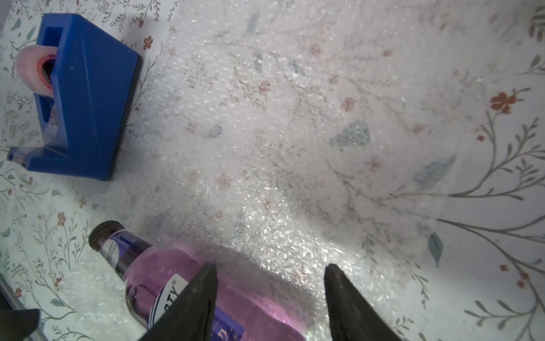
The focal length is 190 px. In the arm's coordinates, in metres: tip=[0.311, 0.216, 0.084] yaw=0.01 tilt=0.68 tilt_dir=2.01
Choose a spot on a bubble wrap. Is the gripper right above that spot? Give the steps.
Bubble wrap: pixel (265, 133)
Where the gripper would land: (298, 244)
Offset right in the picture ≈ -0.028 m
Offset up in the picture ≈ 0.092 m
Picture right, in the arm's axes = (cos(yaw), sin(yaw)) = (cos(0.01), sin(0.01)) = (1.000, 0.010)
Picture up, in the arm's axes = (-sin(yaw), cos(yaw)) = (-0.010, 1.000)
Move = offset right × picture right + offset up × picture up = -0.028 × (1.000, 0.010) + 0.092 × (-0.010, 1.000) = (-0.029, 0.092) m
Target = tip + move = (0.311, 0.216) + (-0.029, 0.092) = (0.282, 0.308) m
Length of the move = √((-0.029)² + 0.092²) = 0.096 m
Lined up (within 0.02 m)? 0.096 ≥ 0.02, so no
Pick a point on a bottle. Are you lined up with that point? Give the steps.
Bottle: pixel (159, 271)
Where the gripper would land: (298, 244)
Offset right in the picture ≈ -0.096 m
Offset up in the picture ≈ -0.016 m
Picture right, in the arm's axes = (cos(yaw), sin(yaw)) = (cos(0.01), sin(0.01)) = (1.000, 0.010)
Picture up, in the arm's axes = (-sin(yaw), cos(yaw)) = (-0.010, 1.000)
Move = offset right × picture right + offset up × picture up = -0.096 × (1.000, 0.010) + (-0.016) × (-0.010, 1.000) = (-0.096, -0.017) m
Target = tip + move = (0.311, 0.216) + (-0.096, -0.017) = (0.215, 0.199) m
Length of the move = √((-0.096)² + (-0.017)²) = 0.097 m
Lined up (within 0.02 m)? 0.097 ≥ 0.02, so no
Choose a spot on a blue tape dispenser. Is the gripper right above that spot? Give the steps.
Blue tape dispenser: pixel (83, 97)
Where the gripper would land: (298, 244)
Offset right in the picture ≈ -0.209 m
Offset up in the picture ≈ 0.129 m
Picture right, in the arm's axes = (cos(yaw), sin(yaw)) = (cos(0.01), sin(0.01)) = (1.000, 0.010)
Picture up, in the arm's axes = (-sin(yaw), cos(yaw)) = (-0.010, 1.000)
Move = offset right × picture right + offset up × picture up = -0.209 × (1.000, 0.010) + 0.129 × (-0.010, 1.000) = (-0.210, 0.127) m
Target = tip + move = (0.311, 0.216) + (-0.210, 0.127) = (0.101, 0.343) m
Length of the move = √((-0.210)² + 0.127²) = 0.245 m
Lined up (within 0.02 m)? 0.245 ≥ 0.02, so no
